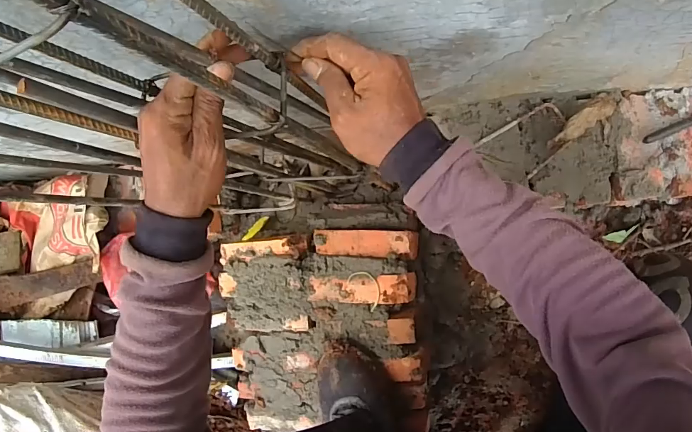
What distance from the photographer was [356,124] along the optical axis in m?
0.314

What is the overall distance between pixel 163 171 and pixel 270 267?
443 mm

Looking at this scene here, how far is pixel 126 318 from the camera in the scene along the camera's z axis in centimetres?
29.0

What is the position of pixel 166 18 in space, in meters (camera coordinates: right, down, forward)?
(-0.138, -0.149, 0.289)

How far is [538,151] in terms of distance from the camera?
0.595 meters

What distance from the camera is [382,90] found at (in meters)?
0.301

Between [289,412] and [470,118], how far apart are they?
571mm

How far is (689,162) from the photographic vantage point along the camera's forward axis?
20.39 inches

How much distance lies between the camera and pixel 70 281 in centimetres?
77.1

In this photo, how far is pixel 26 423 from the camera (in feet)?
1.822

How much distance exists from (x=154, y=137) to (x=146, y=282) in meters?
0.100

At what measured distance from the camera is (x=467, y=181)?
0.998 ft

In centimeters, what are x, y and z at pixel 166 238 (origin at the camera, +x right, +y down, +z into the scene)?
(-12.1, 1.7, 27.9)

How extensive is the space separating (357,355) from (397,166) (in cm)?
40.8

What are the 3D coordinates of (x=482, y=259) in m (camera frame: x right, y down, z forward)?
(0.103, 0.034, 0.319)

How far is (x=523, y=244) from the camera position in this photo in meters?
0.292

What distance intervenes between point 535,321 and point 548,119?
402 mm

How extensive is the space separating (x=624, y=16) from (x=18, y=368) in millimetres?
1109
